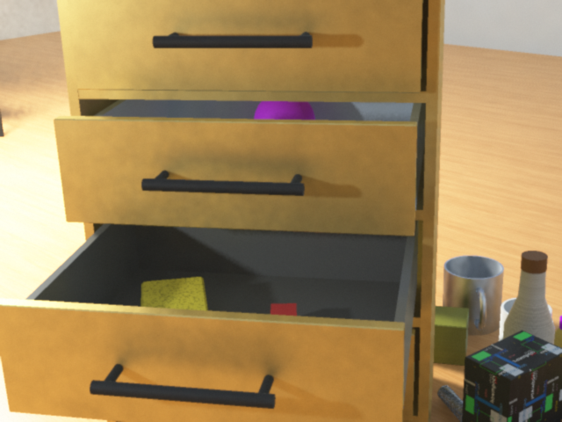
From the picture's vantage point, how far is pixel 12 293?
4.983 feet

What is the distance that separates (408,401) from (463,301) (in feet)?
1.462

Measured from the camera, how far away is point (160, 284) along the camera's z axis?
0.882m

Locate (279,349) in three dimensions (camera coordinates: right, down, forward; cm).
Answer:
(-0.1, 10.5, 66.1)

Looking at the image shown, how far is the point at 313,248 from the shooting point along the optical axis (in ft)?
3.108

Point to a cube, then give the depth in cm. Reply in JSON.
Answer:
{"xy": [450, 335], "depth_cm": 122.9}

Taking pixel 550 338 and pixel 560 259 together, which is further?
pixel 560 259

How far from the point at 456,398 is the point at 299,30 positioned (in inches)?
22.26

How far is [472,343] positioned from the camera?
1301 mm

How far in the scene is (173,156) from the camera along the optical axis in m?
0.783

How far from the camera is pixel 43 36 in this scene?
169.00 inches

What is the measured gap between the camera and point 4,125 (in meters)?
2.642

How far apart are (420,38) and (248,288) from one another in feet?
1.091

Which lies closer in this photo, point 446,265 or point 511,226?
point 446,265

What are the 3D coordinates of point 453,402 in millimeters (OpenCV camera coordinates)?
(221, 244, 1115)

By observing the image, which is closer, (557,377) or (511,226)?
(557,377)

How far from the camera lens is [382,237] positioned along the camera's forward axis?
92.8 cm

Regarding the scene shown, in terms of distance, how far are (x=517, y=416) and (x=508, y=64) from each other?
2.527 m
